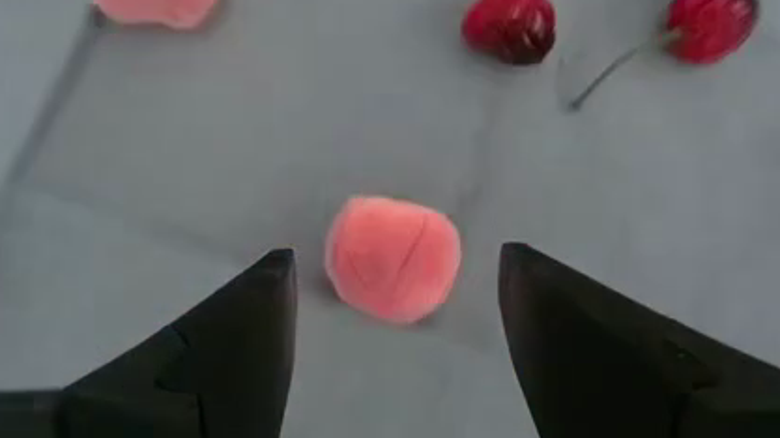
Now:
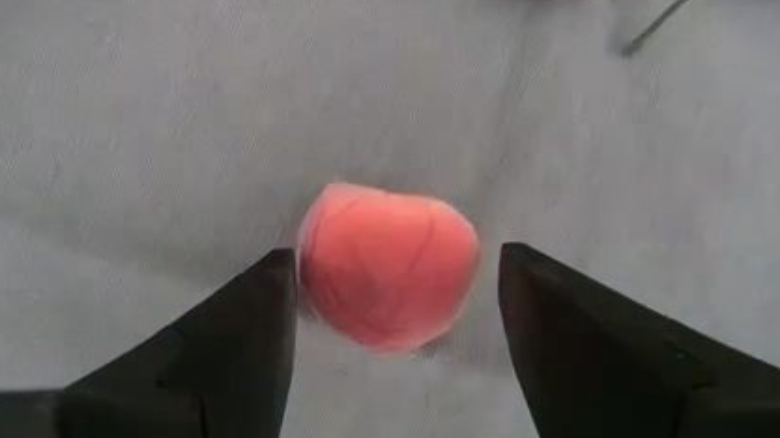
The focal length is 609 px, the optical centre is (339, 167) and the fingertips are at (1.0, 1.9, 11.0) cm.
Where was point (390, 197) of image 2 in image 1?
[394, 205]
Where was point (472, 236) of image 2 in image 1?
[454, 234]
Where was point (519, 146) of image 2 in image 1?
[492, 172]
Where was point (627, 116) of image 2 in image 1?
[575, 154]
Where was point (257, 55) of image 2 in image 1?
[303, 102]
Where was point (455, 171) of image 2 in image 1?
[443, 187]
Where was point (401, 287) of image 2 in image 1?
[402, 271]
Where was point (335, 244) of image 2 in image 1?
[355, 239]
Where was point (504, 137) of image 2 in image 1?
[481, 165]
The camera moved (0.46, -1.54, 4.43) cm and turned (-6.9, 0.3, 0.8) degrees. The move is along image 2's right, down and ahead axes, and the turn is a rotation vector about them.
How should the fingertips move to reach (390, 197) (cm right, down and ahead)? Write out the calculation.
Same point in image 1: (394, 205)
Lens distortion: small
Without the rotation = (394, 205) rotated by (6.9, -0.3, -0.8) degrees = (391, 131)
Parallax in y = 131 - 197 = -66 px
Pixels from centre = 131 - 167 = -36 px
Depth = (focal length * move down - pixels from centre * move ahead) / parallax = (609 * (-1.54) - (-36) * 4.43) / (-66) = (-937.86 - (-159.48)) / (-66) = -778.38 / (-66) = 11.8 cm
Right of the camera = (x - centre x) * depth / focal length = (390 - 339) * 11.8 / 609 = 1.0 cm
Down from the camera = (y - centre y) * depth / focal length = (197 - 167) * 11.8 / 609 = 0.6 cm
From the fingertips = (right, down, depth) - fingertips = (1.0, 0.6, 11.8) - (1.0, 1.9, 11.0) = (0.0, -1.3, 0.8) cm
Would the fingertips close on that exact spot? maybe
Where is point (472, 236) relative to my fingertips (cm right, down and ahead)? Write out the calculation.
Same point in image 1: (454, 234)
Lens distortion: small
Without the rotation = (454, 234) rotated by (6.9, -0.3, -0.8) degrees = (450, 159)
Parallax in y = 159 - 236 = -77 px
Pixels from centre = 159 - 167 = -8 px
Depth = (focal length * move down - pixels from centre * move ahead) / parallax = (609 * (-1.54) - (-8) * 4.43) / (-77) = (-937.86 - (-35.44)) / (-77) = -902.42 / (-77) = 11.7 cm
Right of the camera = (x - centre x) * depth / focal length = (472 - 339) * 11.7 / 609 = 2.6 cm
Down from the camera = (y - centre y) * depth / focal length = (236 - 167) * 11.7 / 609 = 1.3 cm
From the fingertips = (right, down, depth) - fingertips = (2.6, 1.3, 11.7) - (1.0, 1.9, 11.0) = (1.6, -0.6, 0.7) cm
Would the fingertips close on that exact spot? maybe
